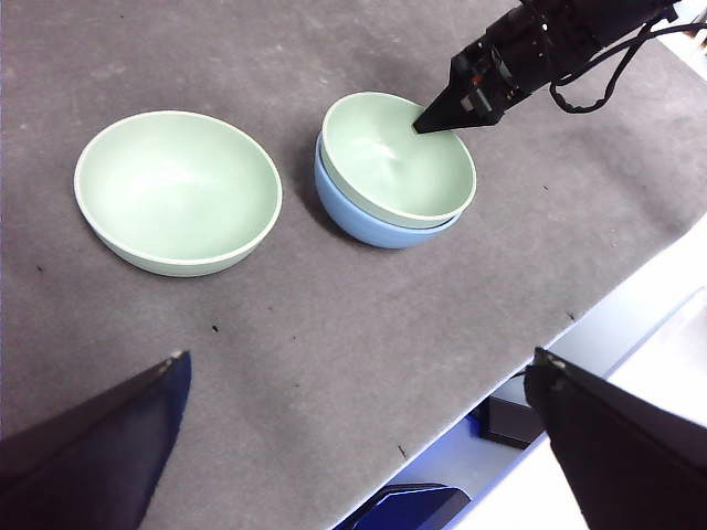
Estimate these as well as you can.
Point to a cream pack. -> not found
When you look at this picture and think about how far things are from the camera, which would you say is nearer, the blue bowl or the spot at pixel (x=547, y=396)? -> the spot at pixel (x=547, y=396)
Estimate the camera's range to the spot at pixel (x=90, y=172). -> 34.6 cm
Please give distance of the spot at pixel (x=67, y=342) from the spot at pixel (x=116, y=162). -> 13.3 cm
